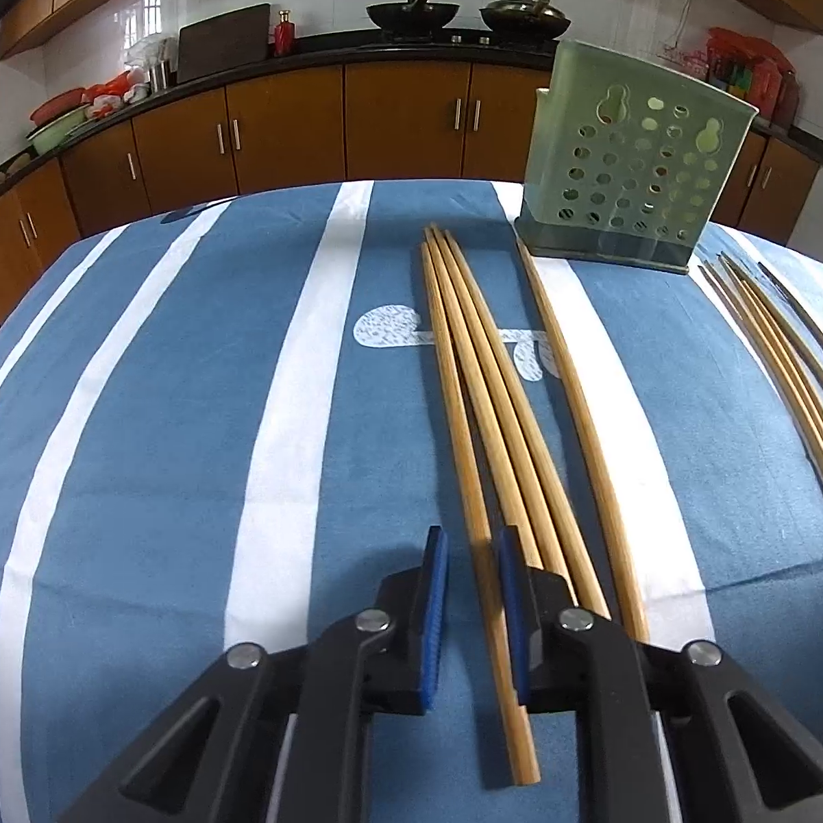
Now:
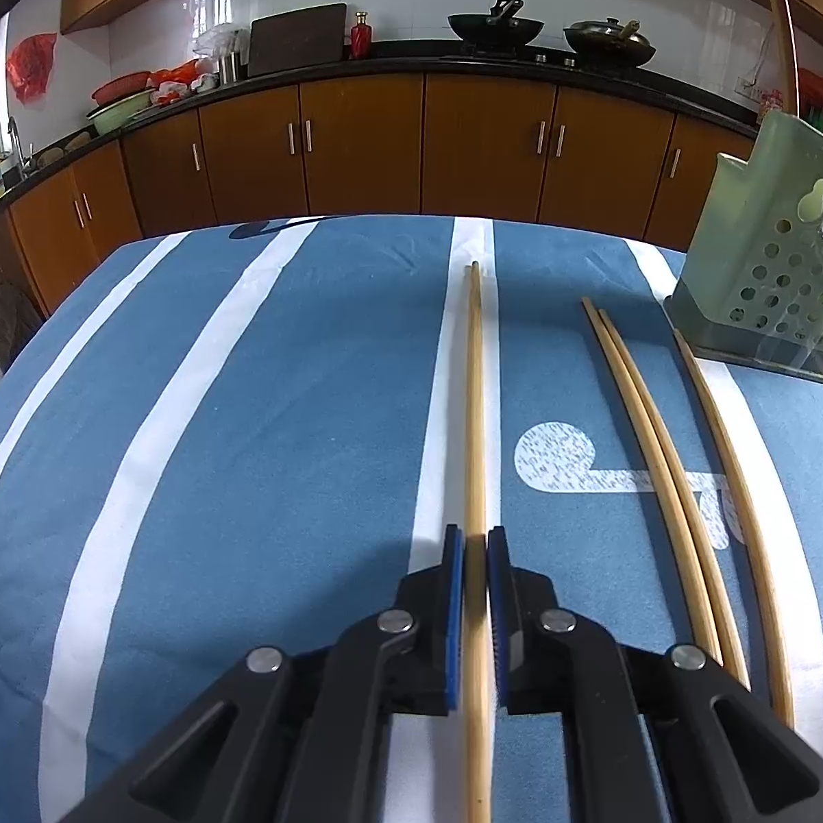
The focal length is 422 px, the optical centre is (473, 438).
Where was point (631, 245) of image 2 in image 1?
[496, 185]
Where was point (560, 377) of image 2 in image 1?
[402, 277]
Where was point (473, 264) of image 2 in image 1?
[350, 213]
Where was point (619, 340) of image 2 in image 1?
[457, 248]
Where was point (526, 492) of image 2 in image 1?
[359, 350]
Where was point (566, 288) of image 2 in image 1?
[424, 220]
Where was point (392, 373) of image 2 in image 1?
[273, 291]
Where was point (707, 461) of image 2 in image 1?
[528, 323]
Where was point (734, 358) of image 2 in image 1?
[575, 255]
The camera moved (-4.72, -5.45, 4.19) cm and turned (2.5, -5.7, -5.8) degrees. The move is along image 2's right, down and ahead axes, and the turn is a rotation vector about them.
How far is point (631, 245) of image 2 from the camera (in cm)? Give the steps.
Same point in image 1: (496, 185)
Lens distortion: too large to triangulate
Depth ≈ 28.4 cm
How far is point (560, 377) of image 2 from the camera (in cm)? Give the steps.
Same point in image 1: (402, 277)
Lens distortion: too large to triangulate
Depth ≈ 18.3 cm
